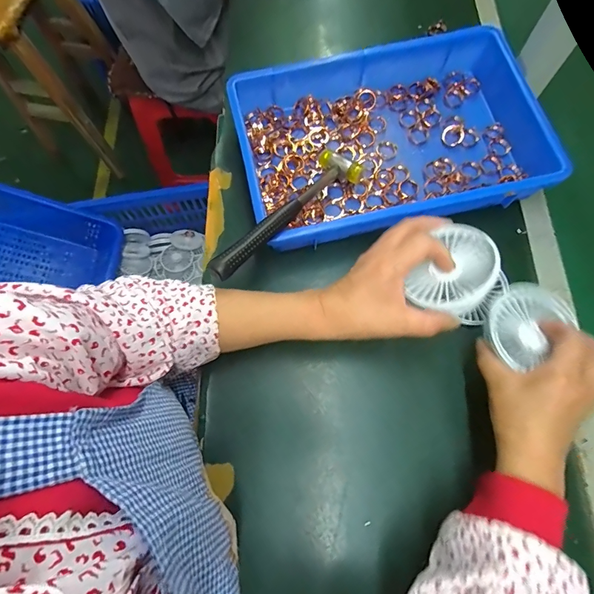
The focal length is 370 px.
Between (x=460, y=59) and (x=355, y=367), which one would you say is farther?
(x=460, y=59)

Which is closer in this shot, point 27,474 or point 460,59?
point 27,474

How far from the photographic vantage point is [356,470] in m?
0.42

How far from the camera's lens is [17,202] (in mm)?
812

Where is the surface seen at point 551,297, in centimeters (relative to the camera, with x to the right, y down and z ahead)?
(25.7, 0.0, 37.2)

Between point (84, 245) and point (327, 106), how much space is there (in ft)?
2.37

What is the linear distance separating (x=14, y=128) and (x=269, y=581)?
1.74 m

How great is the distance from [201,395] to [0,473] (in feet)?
0.84

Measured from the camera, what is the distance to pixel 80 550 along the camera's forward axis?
7.20 inches

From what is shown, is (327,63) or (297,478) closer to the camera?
(297,478)

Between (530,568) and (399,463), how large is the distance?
163 mm

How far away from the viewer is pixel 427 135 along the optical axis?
0.50 meters

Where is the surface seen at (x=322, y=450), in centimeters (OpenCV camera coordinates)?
(3.0, 18.1, 43.4)

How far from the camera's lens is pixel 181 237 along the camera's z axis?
1.01 m

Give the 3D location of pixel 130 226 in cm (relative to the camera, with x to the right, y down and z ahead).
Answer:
(-43.5, -18.3, 96.1)

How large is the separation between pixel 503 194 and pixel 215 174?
362 millimetres

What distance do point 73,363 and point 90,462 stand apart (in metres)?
0.07

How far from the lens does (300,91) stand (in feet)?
1.65

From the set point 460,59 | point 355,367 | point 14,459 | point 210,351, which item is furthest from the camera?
point 460,59

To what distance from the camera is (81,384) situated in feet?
0.80

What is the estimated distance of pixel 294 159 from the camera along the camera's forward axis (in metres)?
0.49

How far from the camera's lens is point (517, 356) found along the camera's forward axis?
35.3cm

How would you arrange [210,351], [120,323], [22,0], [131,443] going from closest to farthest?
[131,443], [120,323], [210,351], [22,0]
